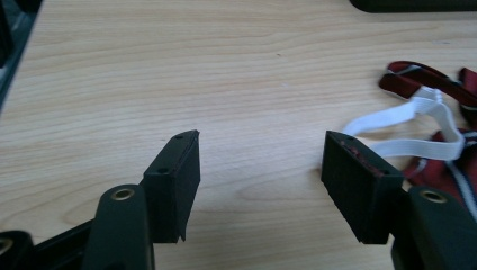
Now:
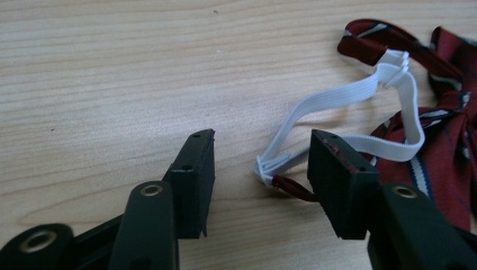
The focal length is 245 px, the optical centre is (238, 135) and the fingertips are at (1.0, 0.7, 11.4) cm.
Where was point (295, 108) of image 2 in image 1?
[347, 128]
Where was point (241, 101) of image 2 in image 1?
[305, 123]
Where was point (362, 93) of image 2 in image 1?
[403, 117]
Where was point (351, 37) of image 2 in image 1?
[392, 74]
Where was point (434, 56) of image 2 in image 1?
[463, 89]
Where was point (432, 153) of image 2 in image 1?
[473, 166]
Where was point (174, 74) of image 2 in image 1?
[251, 101]
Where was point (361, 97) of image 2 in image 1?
[402, 119]
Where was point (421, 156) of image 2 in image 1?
[464, 170]
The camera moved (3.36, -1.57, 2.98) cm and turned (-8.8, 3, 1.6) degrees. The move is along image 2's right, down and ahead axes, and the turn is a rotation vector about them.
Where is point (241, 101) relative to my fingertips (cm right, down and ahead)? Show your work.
Match in image 1: (305, 123)
Lens distortion: small
Without the rotation = (305, 123) rotated by (8.8, -3, -1.6) degrees = (292, 83)
Parallax in x = 292 - 241 = 51 px
Pixels from centre = 292 - 238 = 54 px
Depth = (focal length * move right - pixels from centre * move ahead) / parallax = (245 * 3.36 - 54 * 2.98) / 51 = (823.2 - 160.92) / 51 = 662.28 / 51 = 13.0 cm
Right of the camera = (x - centre x) * depth / focal length = (241 - 238) * 13.0 / 245 = 0.2 cm
Down from the camera = (y - centre y) * depth / focal length = (101 - 135) * 13.0 / 245 = -1.8 cm
Offset = (right, down, depth) - fingertips = (0.2, -1.8, 13.0) - (1.0, 0.7, 11.4) = (-0.8, -2.5, 1.6) cm
Would closing now pinch that exact spot? no
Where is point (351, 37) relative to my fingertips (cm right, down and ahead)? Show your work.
Match in image 1: (392, 74)
Lens distortion: small
Without the rotation = (392, 74) rotated by (8.8, -3, -1.6) degrees = (380, 30)
Parallax in x = 380 - 351 = 29 px
Pixels from centre = 380 - 238 = 142 px
Depth = (focal length * move right - pixels from centre * move ahead) / parallax = (245 * 3.36 - 142 * 2.98) / 29 = (823.2 - 423.16) / 29 = 400.04 / 29 = 13.8 cm
Right of the camera = (x - centre x) * depth / focal length = (351 - 238) * 13.8 / 245 = 6.4 cm
Down from the camera = (y - centre y) * depth / focal length = (37 - 135) * 13.8 / 245 = -5.5 cm
Offset = (right, down, depth) - fingertips = (6.4, -5.5, 13.8) - (1.0, 0.7, 11.4) = (5.4, -6.2, 2.4) cm
Would closing now pinch that exact spot? no
